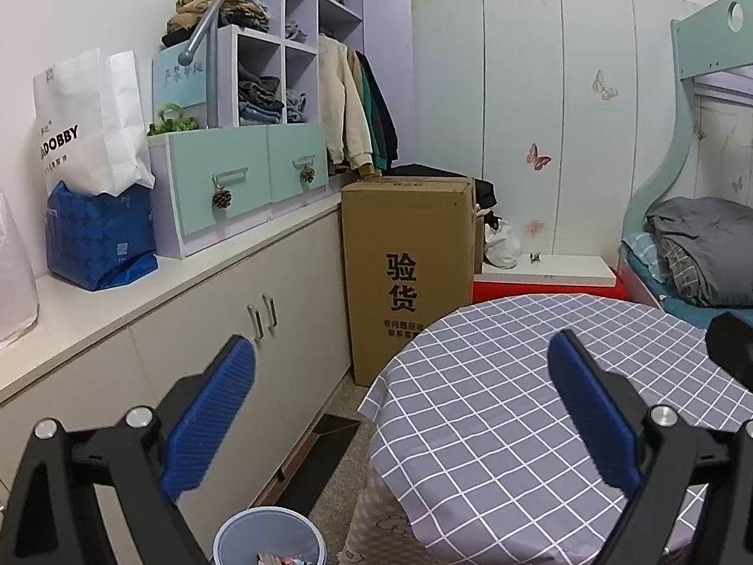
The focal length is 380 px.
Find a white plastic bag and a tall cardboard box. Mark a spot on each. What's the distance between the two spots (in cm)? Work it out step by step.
White plastic bag: pixel (87, 99), depth ≈ 53.9 cm
Tall cardboard box: pixel (408, 233), depth ≈ 127.3 cm
Offset across the image ≈ 71.9 cm
Depth offset = 127.3 − 53.9 = 73.4 cm
Distance = √(offset across the image² + depth offset²) = √(71.9² + 73.4²) = 102.7 cm
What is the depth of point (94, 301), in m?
0.547
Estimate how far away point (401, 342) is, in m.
1.393
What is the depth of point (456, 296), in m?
1.300
